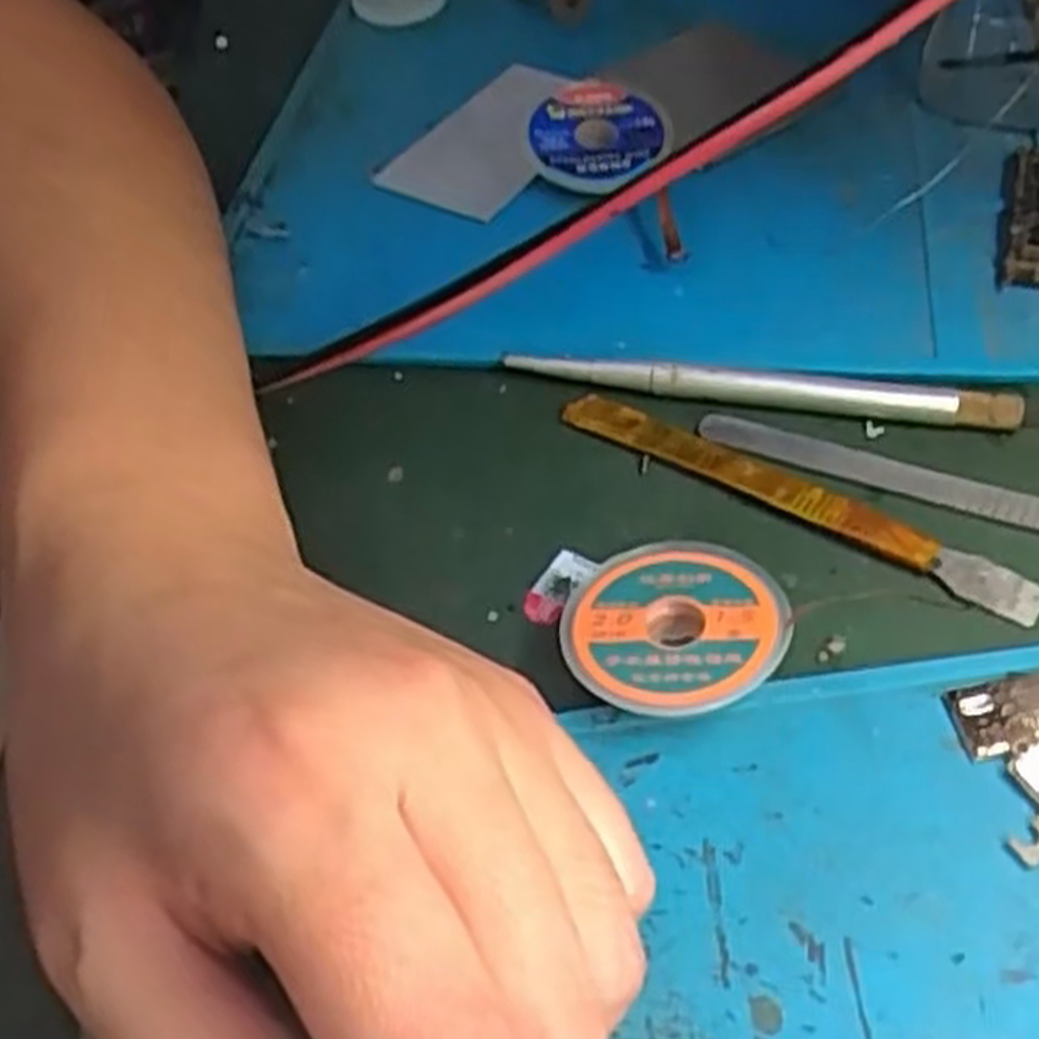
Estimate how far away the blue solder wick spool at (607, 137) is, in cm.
33.8
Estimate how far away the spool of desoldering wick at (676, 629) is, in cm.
23.6
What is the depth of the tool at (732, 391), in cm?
28.2
